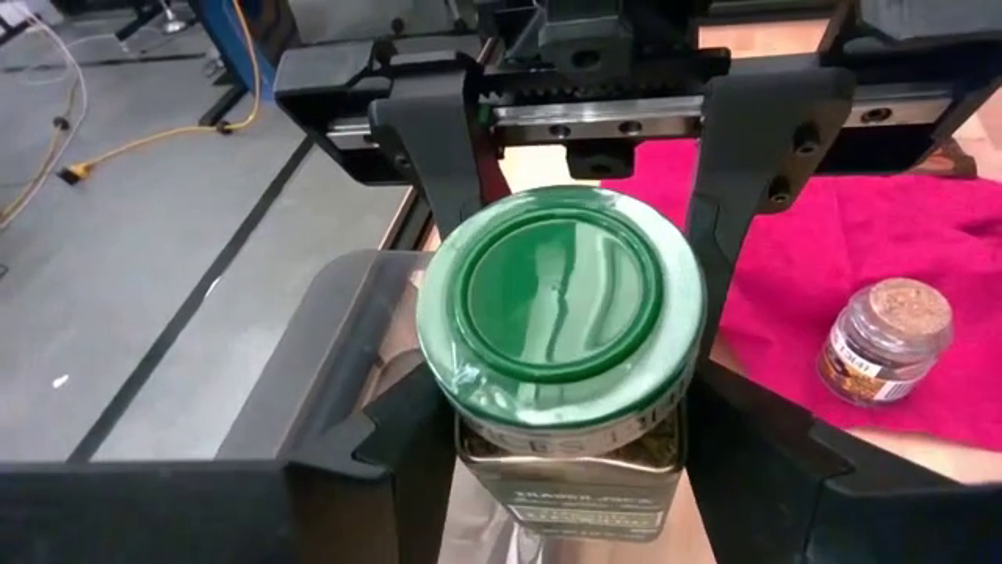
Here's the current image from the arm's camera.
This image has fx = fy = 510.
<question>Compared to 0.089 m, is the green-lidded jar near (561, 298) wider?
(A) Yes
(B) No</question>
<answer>(B) No</answer>
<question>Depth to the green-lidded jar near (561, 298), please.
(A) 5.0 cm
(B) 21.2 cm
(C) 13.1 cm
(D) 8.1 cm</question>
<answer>(D) 8.1 cm</answer>
